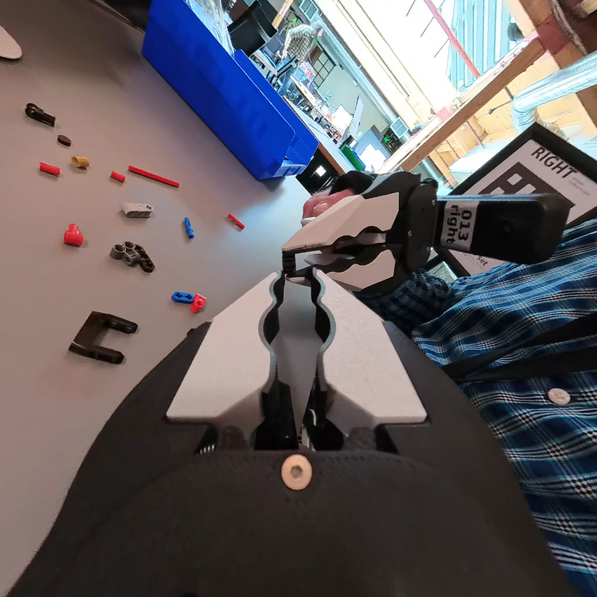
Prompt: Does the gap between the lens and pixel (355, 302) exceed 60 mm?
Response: yes

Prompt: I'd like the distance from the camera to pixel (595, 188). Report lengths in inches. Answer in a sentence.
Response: Measured from the camera, pixel (595, 188) is 19.2 in away.

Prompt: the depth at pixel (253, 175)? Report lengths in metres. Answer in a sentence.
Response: The estimated depth of pixel (253, 175) from the camera is 0.449 m.

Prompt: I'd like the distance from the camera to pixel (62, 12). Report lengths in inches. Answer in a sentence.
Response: Seen from the camera, pixel (62, 12) lies at a depth of 12.1 in.

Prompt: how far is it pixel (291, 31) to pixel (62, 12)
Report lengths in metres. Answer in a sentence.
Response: The segment joining pixel (291, 31) and pixel (62, 12) has a length of 2.681 m.

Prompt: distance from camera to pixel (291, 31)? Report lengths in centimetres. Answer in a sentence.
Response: Looking through the camera, pixel (291, 31) is about 214.7 cm away.

